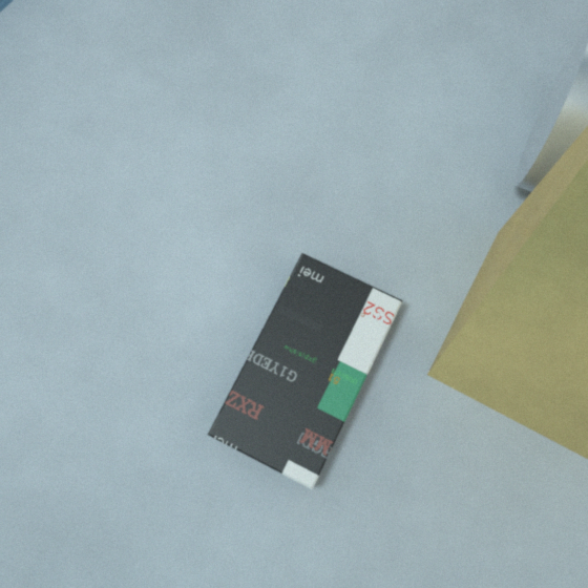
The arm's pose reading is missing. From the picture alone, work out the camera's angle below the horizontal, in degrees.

77

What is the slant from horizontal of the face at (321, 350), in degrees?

0

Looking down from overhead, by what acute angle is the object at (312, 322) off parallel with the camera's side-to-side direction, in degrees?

63

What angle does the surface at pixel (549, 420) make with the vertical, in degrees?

20

